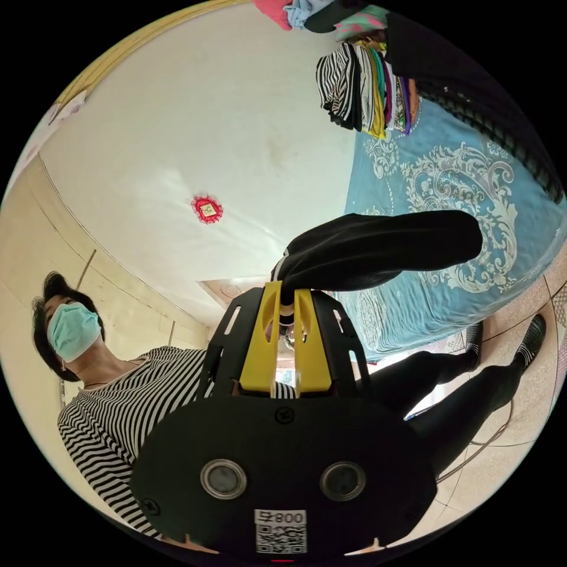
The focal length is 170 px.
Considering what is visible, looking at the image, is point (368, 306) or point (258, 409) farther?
point (368, 306)

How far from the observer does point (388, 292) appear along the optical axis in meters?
0.724

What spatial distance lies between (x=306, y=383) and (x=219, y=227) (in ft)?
5.228

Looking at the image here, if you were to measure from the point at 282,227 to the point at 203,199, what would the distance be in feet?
2.381

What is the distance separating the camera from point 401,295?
2.006 ft

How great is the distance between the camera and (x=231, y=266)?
6.430 feet

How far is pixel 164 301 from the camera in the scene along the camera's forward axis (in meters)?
2.695

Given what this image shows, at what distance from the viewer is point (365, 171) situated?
2.461ft

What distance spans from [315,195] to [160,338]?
10.824 ft

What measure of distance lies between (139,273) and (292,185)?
2508 millimetres

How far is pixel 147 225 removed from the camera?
1289mm

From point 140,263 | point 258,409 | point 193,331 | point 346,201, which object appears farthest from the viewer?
point 193,331

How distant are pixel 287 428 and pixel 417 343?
2.794 ft

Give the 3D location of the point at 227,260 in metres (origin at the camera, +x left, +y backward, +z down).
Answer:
(0.646, -1.855, -0.307)

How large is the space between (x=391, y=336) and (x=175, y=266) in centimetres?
235.8

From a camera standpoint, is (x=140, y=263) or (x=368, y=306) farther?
(x=140, y=263)

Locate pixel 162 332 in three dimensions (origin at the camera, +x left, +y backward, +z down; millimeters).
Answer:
(2272, -2580, 848)

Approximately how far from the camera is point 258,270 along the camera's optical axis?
203.2cm

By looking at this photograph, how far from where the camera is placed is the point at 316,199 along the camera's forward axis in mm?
1178

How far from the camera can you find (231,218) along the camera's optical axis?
4.368ft

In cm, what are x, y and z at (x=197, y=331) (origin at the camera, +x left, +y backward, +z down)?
(209.0, -365.9, 108.4)

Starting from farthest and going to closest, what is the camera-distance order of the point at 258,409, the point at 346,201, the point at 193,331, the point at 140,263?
the point at 193,331
the point at 140,263
the point at 346,201
the point at 258,409

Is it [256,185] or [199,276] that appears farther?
[199,276]
